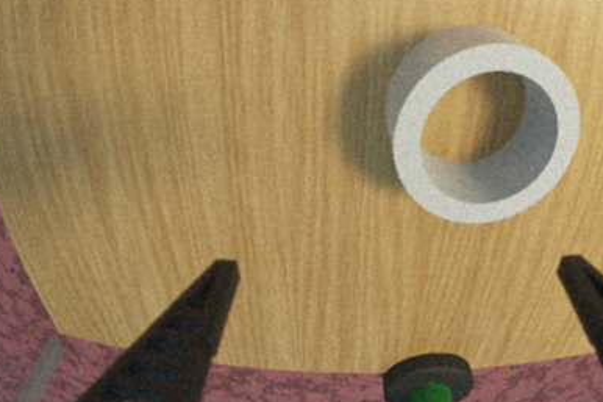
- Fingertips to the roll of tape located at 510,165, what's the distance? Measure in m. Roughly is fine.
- 0.18 metres
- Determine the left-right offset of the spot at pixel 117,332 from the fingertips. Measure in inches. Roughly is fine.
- left 10 inches
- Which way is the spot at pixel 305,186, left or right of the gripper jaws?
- left
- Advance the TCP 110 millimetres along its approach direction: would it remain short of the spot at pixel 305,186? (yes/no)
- yes
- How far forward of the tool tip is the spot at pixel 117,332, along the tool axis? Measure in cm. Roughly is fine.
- 16 centimetres
